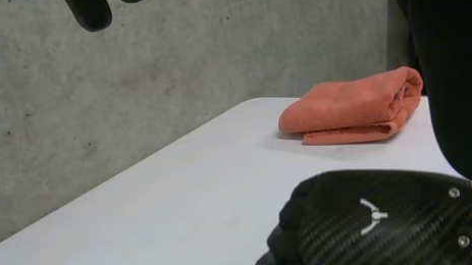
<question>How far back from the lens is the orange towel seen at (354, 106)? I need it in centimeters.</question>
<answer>It's roughly 61.8 cm from the lens.</answer>
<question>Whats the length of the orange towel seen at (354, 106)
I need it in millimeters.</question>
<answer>251 mm, roughly.</answer>
